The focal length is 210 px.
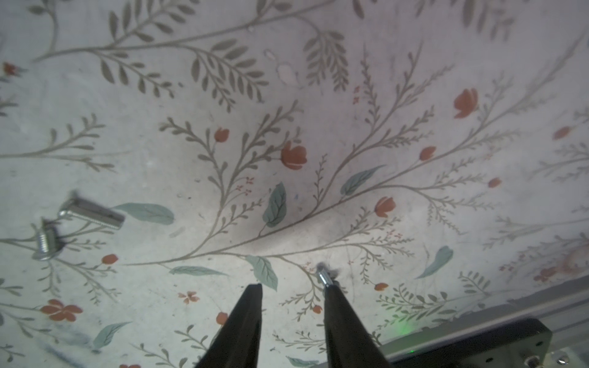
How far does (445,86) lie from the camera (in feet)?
0.296

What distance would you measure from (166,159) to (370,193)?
3.87 inches

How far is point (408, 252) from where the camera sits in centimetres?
12.6

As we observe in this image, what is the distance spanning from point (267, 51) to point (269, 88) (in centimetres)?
1.2

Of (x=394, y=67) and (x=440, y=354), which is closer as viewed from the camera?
(x=394, y=67)

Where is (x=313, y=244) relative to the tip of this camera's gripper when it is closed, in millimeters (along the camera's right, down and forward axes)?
(11, -17, 21)

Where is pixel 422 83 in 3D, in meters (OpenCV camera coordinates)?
(0.056, -0.039, 0.089)

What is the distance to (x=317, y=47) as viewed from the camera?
0.080m

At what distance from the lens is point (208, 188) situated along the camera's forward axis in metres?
0.097

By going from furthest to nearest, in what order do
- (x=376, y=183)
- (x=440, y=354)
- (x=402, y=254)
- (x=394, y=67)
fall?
(x=440, y=354) > (x=402, y=254) > (x=376, y=183) > (x=394, y=67)

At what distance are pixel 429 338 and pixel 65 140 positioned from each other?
26.2 cm

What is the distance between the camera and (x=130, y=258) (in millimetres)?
107

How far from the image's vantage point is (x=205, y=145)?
0.089 metres

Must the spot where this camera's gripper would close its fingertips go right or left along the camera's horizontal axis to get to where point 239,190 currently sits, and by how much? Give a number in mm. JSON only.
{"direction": "left", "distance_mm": 26}

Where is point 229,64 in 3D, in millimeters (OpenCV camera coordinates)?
(-24, -41, 79)

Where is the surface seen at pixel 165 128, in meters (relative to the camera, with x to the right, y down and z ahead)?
(-0.052, -0.020, 0.085)

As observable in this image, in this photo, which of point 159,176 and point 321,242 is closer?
point 159,176

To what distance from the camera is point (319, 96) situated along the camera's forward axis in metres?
0.086

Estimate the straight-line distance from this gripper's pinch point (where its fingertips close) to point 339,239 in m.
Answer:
0.039

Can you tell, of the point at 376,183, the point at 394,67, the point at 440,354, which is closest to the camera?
the point at 394,67

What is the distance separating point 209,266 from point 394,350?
162 mm

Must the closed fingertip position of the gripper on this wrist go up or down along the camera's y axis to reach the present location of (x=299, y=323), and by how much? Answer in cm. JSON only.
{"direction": "down", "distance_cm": 4.1}

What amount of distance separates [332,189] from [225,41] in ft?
0.244

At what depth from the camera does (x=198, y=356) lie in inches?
5.67

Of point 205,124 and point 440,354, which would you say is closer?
point 205,124

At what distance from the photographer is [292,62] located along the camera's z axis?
3.17 inches

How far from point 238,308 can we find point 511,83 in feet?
0.483
